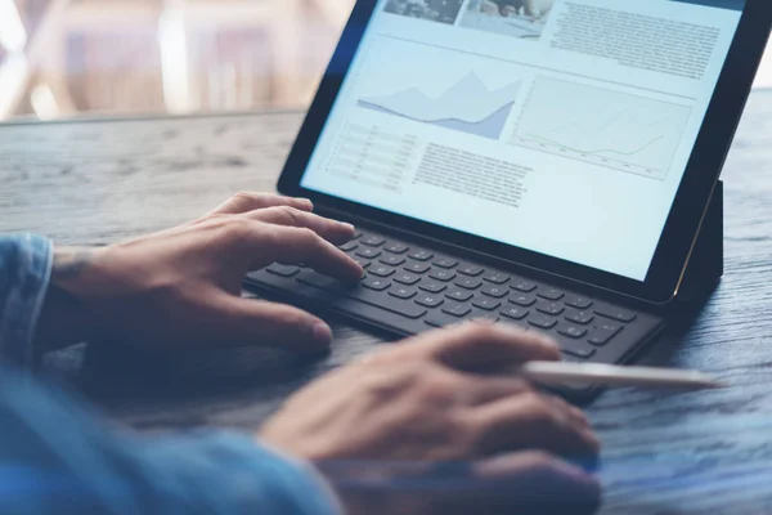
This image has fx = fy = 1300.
Question: How far off is the surface at x=214, y=164 from whoever took this picture?
Answer: Approximately 95.2 cm.

Question: how far away is the black keyboard at x=459, y=298 from the camera in this shot
Answer: Somewhere near 70.0 cm.

Question: For this image, determine the depth of the stylus.
Answer: 57.9 cm, roughly.

Question: What's the camera's distance to the keyboard key at x=362, y=295?
Answer: I'd say 71.4 cm.

